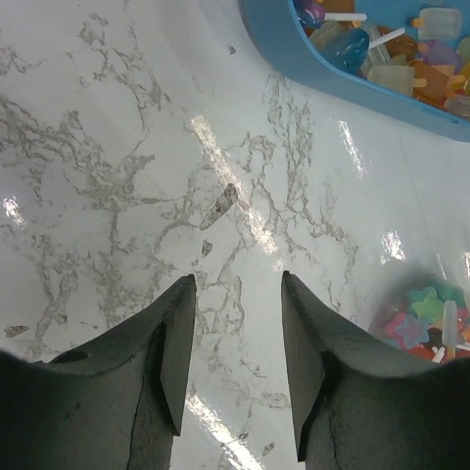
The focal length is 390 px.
How far would my fingertips travel in a straight line to get to the blue tray seen at (276,31)? Use inches. Answer in JSON. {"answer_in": 3.9}
